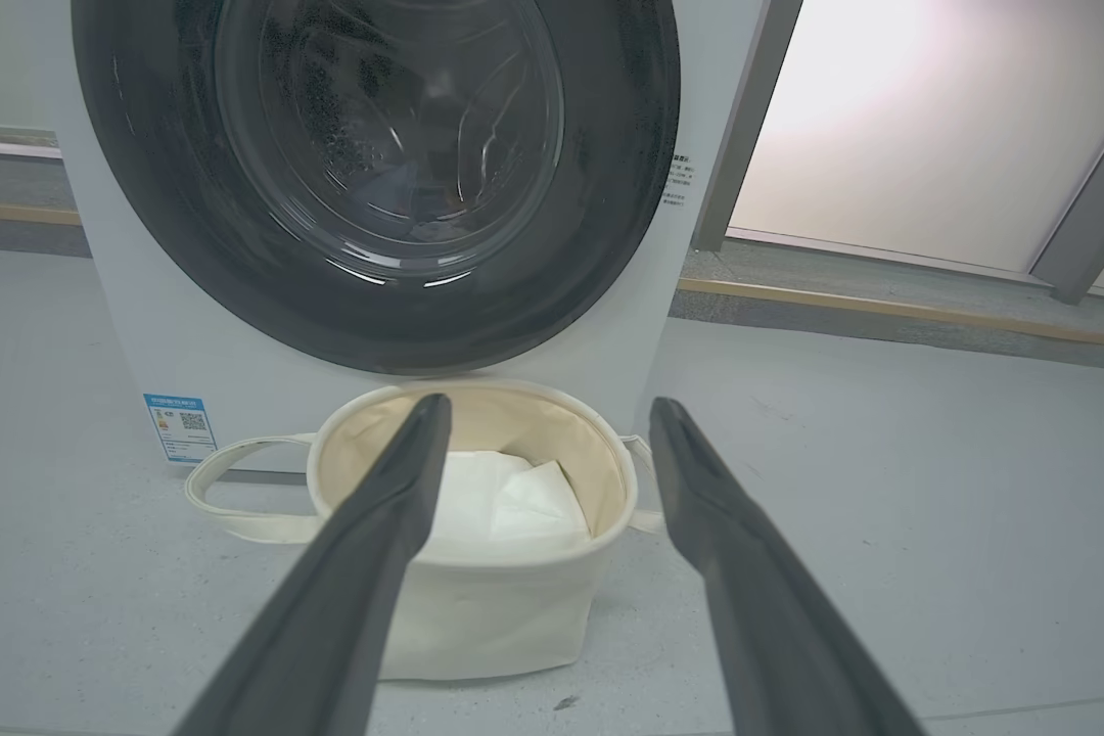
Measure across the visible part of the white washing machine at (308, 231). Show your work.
True size: about 60.8 cm
Edges: (86, 231), (692, 231)
Size in pixels = 692 - 86 = 606 px
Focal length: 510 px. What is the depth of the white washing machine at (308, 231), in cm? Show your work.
Depth = focal length * true size / size in pixels = 510 * 60.8 / 606 = 51.2 cm
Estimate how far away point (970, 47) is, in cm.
144.6
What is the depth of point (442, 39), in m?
0.43
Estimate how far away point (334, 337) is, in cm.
52.4
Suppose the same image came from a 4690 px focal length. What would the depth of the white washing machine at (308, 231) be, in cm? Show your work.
Depth = focal length * true size / size in pixels = 4690 * 60.8 / 606 = 470.5 cm
